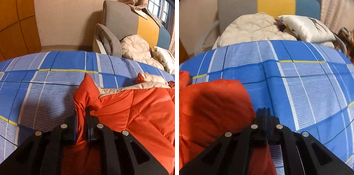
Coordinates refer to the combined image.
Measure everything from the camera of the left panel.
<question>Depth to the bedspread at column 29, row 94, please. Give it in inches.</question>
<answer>6.3 in</answer>
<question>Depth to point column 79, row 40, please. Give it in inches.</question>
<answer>45.7 in</answer>
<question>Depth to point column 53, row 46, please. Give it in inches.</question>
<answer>48.0 in</answer>
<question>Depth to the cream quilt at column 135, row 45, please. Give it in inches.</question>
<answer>23.4 in</answer>
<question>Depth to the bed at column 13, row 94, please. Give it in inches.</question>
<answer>6.1 in</answer>
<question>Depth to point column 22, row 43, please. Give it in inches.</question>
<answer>26.6 in</answer>
